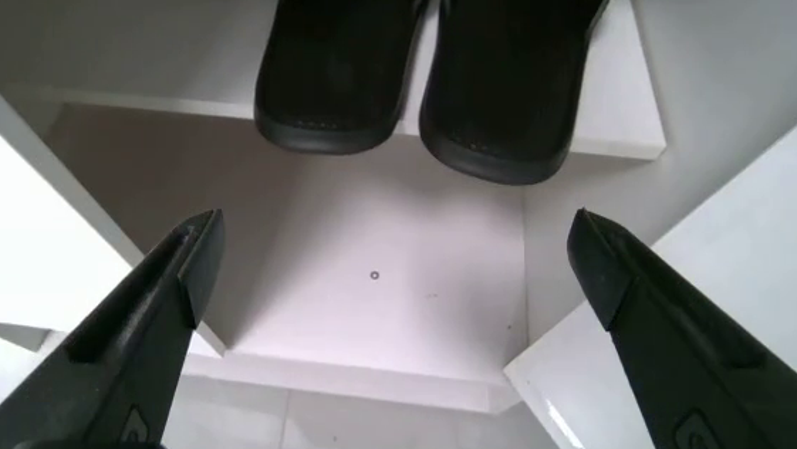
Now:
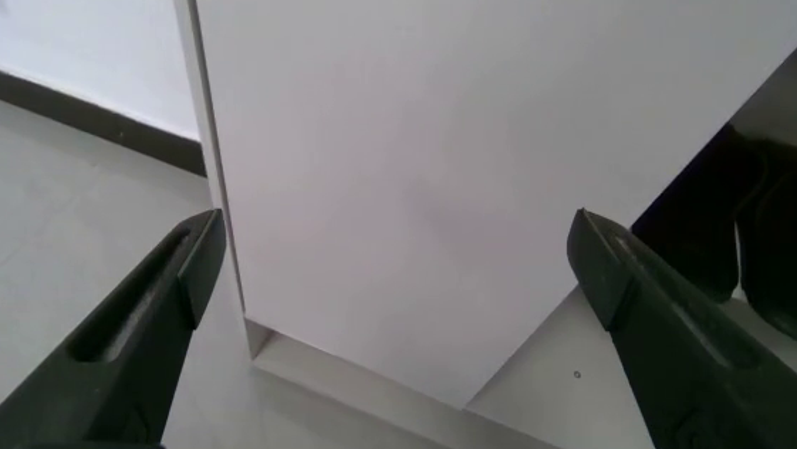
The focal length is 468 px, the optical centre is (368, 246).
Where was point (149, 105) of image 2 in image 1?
out of view
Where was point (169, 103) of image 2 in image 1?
out of view
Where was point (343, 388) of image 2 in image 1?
hidden
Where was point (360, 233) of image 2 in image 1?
out of view
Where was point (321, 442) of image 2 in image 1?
hidden
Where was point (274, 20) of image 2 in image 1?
out of view
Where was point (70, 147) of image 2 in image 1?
out of view
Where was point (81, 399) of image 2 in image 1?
on the gripper
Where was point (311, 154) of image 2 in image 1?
out of view
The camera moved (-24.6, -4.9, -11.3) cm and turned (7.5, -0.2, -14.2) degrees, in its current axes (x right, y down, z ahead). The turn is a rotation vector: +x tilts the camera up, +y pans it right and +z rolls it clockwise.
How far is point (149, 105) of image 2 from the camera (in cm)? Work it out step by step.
In image 1: out of view, so can't triangulate
Estimated depth ≈ 73.6 cm
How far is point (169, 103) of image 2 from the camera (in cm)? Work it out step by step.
In image 1: out of view, so can't triangulate
Estimated depth ≈ 71.7 cm
